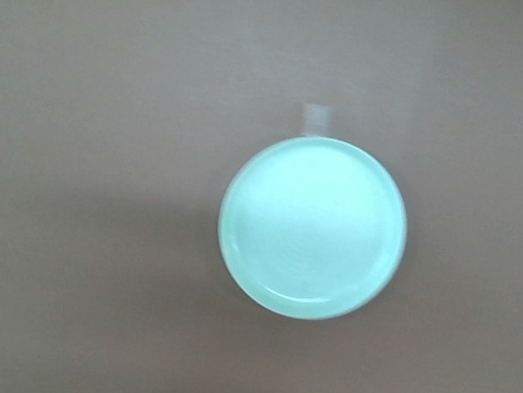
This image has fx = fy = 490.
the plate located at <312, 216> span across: 7.3 inches
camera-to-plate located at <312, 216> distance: 19.6 inches
